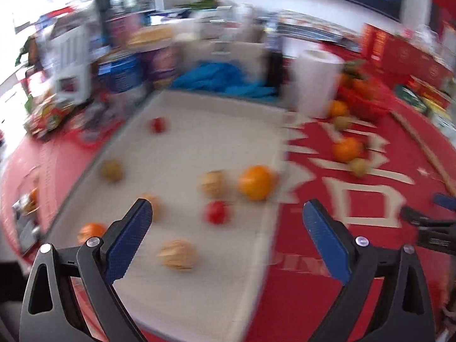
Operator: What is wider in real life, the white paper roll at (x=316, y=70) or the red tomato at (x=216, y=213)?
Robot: The white paper roll.
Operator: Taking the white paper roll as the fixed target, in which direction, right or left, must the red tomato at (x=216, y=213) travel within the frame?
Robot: Right.
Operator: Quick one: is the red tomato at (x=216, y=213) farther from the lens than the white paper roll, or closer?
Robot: Closer.
